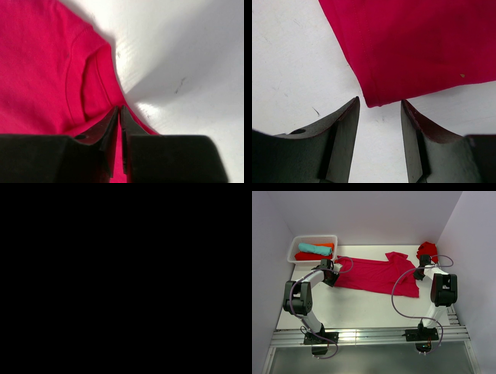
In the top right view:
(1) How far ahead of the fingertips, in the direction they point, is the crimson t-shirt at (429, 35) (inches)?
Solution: 1.1 in
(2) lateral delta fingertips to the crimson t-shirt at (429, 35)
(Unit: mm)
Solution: Right 39 mm
